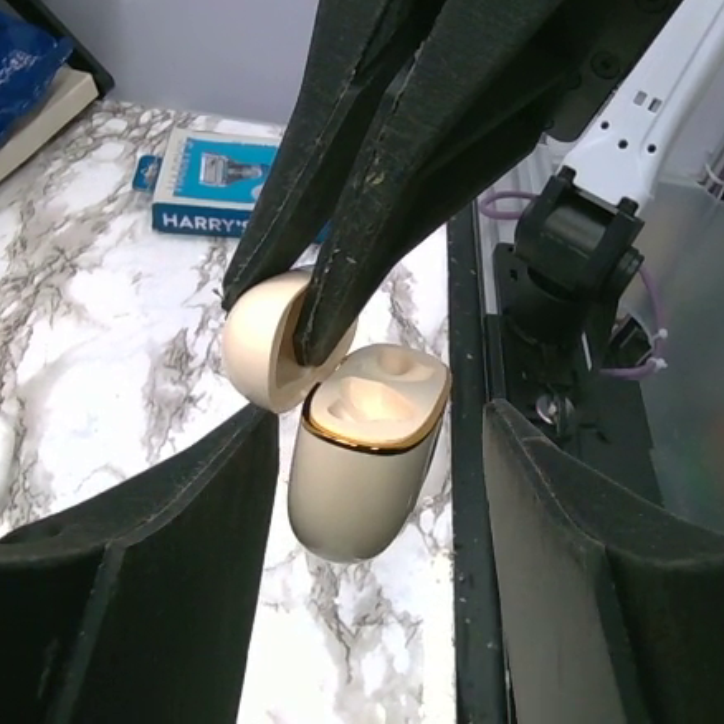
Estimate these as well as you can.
Input: Robot, is the cream charging case seen at column 372, row 419 under 1.8 centimeters from your finger tips? (yes/no)
Output: No
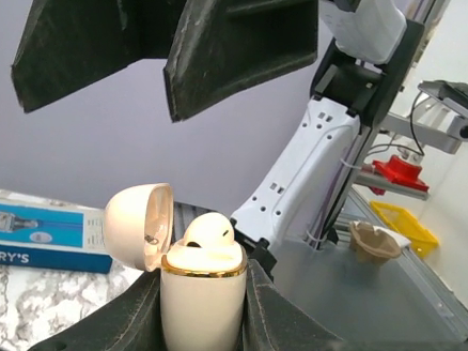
Input: Robot, is the lid seen at column 139, row 214 under 3 centimeters from your finger tips? (yes/no)
Output: No
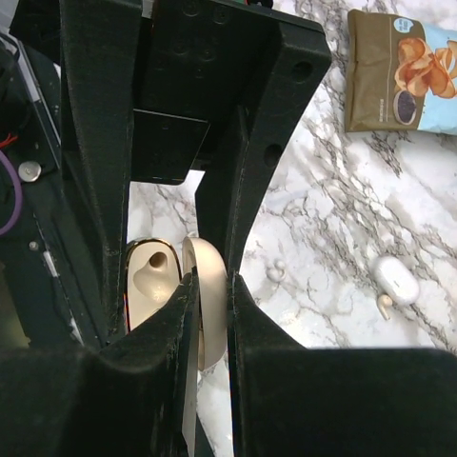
Input: Robot, is the tiny cream earbud seen at column 384, row 302 under 80 centimeters from your finger tips? (yes/no)
Output: Yes
